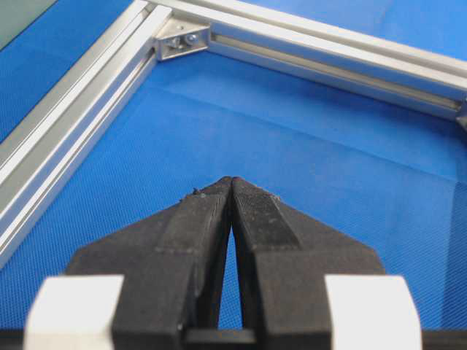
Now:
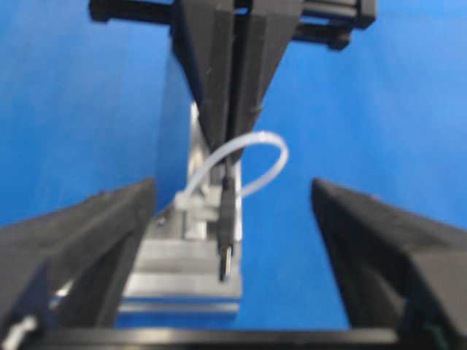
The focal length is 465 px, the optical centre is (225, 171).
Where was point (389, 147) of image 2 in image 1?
out of view
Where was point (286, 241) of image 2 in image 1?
out of view
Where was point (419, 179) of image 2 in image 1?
out of view
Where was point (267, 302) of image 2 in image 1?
out of view
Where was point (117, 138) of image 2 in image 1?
out of view
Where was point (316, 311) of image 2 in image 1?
out of view
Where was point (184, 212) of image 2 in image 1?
out of view
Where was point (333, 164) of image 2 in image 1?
out of view
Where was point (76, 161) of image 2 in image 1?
out of view
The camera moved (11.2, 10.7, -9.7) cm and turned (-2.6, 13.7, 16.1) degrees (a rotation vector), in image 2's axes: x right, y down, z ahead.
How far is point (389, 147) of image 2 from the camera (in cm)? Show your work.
Same point in image 1: out of view, so can't triangulate
Estimated depth: about 31.8 cm
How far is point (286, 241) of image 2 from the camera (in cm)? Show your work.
Same point in image 1: out of view, so can't triangulate
Estimated depth: about 27.0 cm
